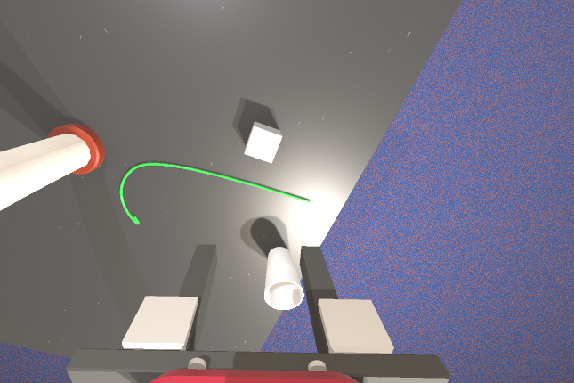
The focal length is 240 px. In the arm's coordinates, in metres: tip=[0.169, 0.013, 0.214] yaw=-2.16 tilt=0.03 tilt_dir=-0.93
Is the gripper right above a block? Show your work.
Block: at (262, 142)
Going straight down, the gripper lands at: (258, 137)
Gap right in the image ≈ 0.007 m
Gap up in the image ≈ -0.007 m
Image right, in the arm's axes = (cos(yaw), sin(yaw)) = (cos(-2.16), sin(-2.16)) = (-0.556, -0.831)
Image up, in the arm's axes = (-sin(yaw), cos(yaw)) = (0.831, -0.556)
Move = gap right · image right + gap up · image up = 0.007 · (-0.556, -0.831) + (-0.007) · (0.831, -0.556) = (-0.010, -0.002) m
New position = tip + move = (0.169, 0.013) + (-0.010, -0.002) = (0.159, 0.011) m
Length of the move = √((-0.010)² + (-0.002)²) = 0.010 m
Lined up (within 0.02 m)? 0.010 < 0.02, so yes
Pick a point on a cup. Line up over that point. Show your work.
Cup: at (279, 272)
Going straight down, the gripper lands at: (258, 137)
Gap right in the image ≈ 0.042 m
Gap up in the image ≈ -0.244 m
Image right, in the arm's axes = (cos(yaw), sin(yaw)) = (cos(-2.16), sin(-2.16)) = (-0.556, -0.831)
Image up, in the arm's axes = (-sin(yaw), cos(yaw)) = (0.831, -0.556)
Move = gap right · image right + gap up · image up = 0.042 · (-0.556, -0.831) + (-0.244) · (0.831, -0.556) = (-0.226, 0.101) m
New position = tip + move = (0.169, 0.013) + (-0.226, 0.101) = (-0.057, 0.114) m
Length of the move = √((-0.226)² + 0.101²) = 0.248 m
Lined up already (within 0.02 m)? 0.248 ≥ 0.02, so no
